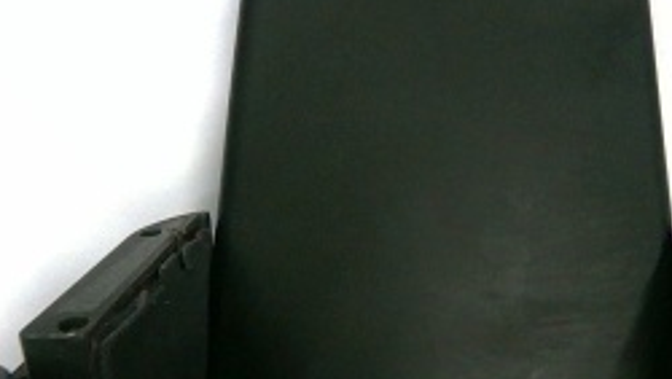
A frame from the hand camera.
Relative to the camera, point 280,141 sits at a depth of 91 millimetres.
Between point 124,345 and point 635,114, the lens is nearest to point 124,345.
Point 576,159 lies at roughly 86 millimetres from the camera.
